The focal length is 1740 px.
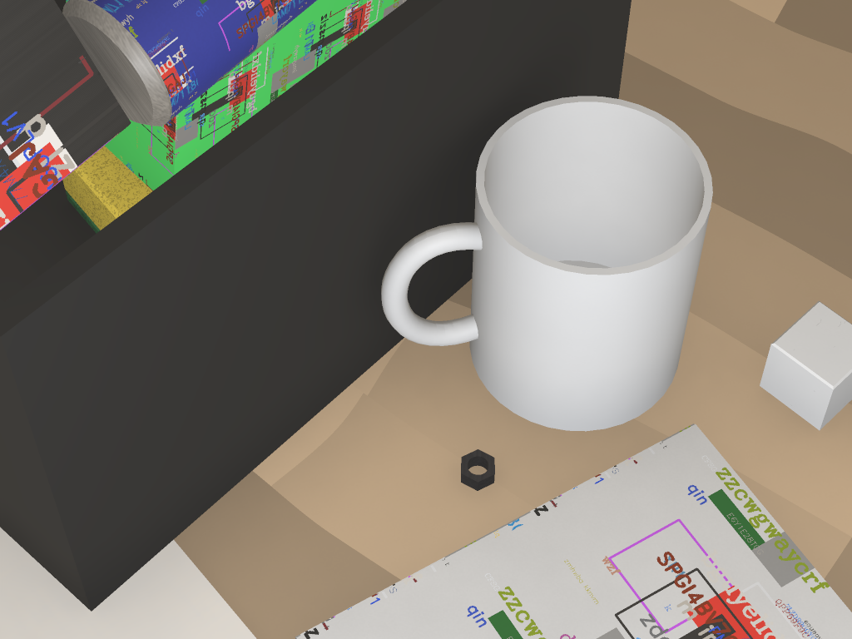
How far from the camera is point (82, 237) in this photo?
2.403 feet

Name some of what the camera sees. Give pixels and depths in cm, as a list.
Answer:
- nut [478, 460]: 67.0 cm

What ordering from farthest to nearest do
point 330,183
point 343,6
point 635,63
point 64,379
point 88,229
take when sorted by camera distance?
point 635,63 > point 88,229 > point 343,6 > point 330,183 > point 64,379

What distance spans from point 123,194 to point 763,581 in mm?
292

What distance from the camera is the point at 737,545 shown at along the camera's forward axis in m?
0.64

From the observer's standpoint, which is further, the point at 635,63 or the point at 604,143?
the point at 635,63

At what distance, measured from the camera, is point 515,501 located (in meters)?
0.66

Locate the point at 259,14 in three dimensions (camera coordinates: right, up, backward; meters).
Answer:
(-0.058, 0.106, -0.606)

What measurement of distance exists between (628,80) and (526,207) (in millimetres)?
134

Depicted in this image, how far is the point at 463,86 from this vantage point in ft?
2.04

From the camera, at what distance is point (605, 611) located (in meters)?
0.62

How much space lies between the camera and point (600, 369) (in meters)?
0.65

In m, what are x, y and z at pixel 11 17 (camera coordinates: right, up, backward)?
(-0.132, 0.096, -0.553)

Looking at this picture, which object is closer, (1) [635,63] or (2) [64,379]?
(2) [64,379]

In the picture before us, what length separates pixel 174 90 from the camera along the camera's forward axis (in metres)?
0.59

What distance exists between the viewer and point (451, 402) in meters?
0.69

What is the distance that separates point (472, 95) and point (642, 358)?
0.385 ft

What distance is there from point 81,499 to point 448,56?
196 millimetres
